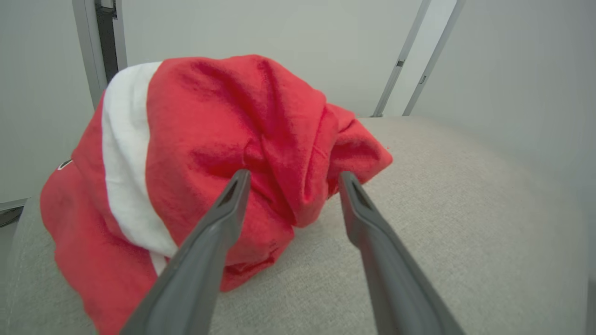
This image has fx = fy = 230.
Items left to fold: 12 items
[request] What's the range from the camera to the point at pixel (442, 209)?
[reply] approximately 299 millimetres
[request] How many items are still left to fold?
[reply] There are 12 items left to fold.
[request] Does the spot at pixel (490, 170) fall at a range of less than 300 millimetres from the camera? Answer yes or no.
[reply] no
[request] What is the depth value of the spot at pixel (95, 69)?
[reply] approximately 443 millimetres
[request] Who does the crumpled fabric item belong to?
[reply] The photo doesn't show who owns it, so I can't tell.
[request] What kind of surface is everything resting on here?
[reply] It's resting on a plain, light greyish surface with a curved edge.
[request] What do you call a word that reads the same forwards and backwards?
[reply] It's called a palindrome.
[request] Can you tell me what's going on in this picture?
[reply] Two dark gripper fingers point toward a crumpled red cloth with a white stripe, lying on a light greyish surface with pale panels behind it.
